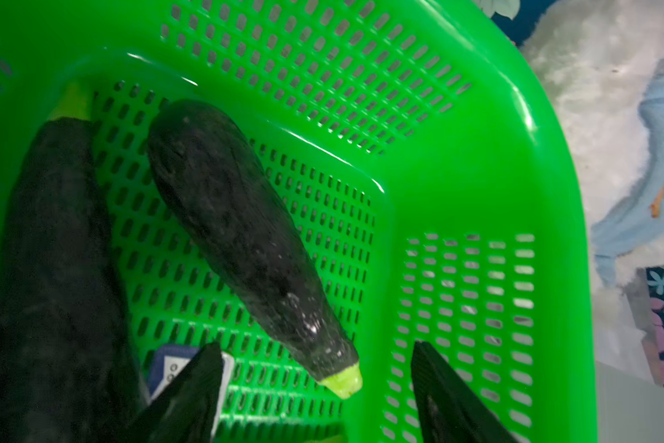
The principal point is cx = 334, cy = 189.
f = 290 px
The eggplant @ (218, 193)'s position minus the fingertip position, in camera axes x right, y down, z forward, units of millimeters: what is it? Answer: (-39, -51, 13)
